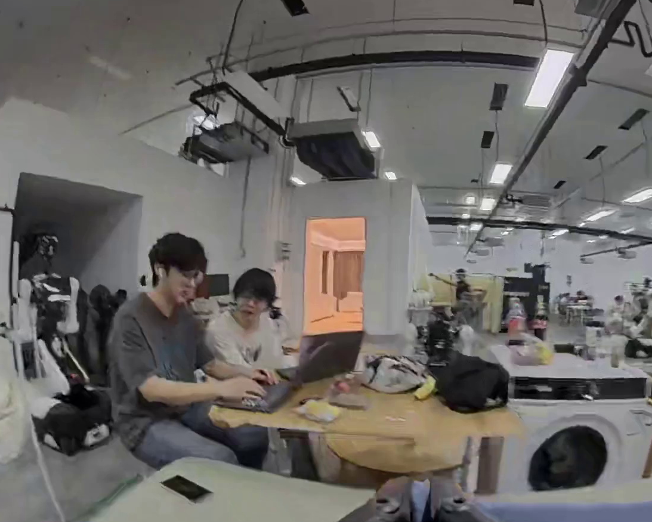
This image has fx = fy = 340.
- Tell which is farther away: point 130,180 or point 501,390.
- point 130,180
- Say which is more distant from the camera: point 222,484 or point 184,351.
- point 184,351
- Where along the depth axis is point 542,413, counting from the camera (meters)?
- 0.920 metres
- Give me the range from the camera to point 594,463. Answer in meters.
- 0.849 metres
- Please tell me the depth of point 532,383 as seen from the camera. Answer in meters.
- 0.954 metres
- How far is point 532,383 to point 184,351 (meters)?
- 1.401 metres
